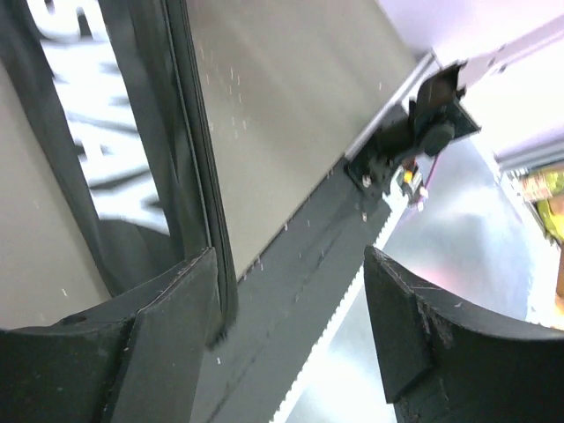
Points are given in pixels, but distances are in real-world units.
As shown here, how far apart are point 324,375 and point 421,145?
30.4 centimetres

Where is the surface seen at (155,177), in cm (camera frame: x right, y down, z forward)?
(-10.5, -2.8, 27.5)

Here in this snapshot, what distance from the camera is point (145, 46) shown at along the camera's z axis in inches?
10.35

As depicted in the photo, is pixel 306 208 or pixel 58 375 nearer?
pixel 58 375

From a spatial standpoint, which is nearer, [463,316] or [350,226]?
[463,316]

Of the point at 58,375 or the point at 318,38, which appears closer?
the point at 58,375

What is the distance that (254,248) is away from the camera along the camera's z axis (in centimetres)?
37.0

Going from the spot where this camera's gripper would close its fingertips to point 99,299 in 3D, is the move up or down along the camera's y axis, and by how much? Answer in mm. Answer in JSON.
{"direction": "down", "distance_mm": 52}

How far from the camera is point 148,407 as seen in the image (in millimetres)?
81

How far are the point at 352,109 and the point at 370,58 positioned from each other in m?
0.125

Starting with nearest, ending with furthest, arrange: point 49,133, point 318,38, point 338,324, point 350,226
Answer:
point 49,133 → point 338,324 → point 350,226 → point 318,38

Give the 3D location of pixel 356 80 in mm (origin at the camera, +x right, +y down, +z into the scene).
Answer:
(109, -206, 537)

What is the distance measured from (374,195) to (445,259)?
18.6cm

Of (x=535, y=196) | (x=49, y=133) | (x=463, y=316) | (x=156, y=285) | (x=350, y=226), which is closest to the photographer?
(x=463, y=316)

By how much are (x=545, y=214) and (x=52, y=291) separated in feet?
3.106

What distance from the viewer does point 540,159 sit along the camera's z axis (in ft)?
2.296

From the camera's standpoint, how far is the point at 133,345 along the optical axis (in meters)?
0.072

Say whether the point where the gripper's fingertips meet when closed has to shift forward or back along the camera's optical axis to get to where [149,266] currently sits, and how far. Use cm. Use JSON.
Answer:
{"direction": "forward", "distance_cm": 13.7}

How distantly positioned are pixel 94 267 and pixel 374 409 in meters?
0.352

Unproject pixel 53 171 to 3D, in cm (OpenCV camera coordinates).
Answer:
(-19.0, -3.3, 27.7)

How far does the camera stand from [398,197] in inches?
20.71

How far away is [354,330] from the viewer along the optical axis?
42.0 centimetres

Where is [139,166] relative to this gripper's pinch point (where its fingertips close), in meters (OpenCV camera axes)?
(-0.114, -0.054, 0.114)

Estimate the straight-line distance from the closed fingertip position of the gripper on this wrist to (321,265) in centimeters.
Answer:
27.0

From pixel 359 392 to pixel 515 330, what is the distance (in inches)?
15.41

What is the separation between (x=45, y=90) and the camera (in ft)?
0.822

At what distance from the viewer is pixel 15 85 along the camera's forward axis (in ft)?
0.877
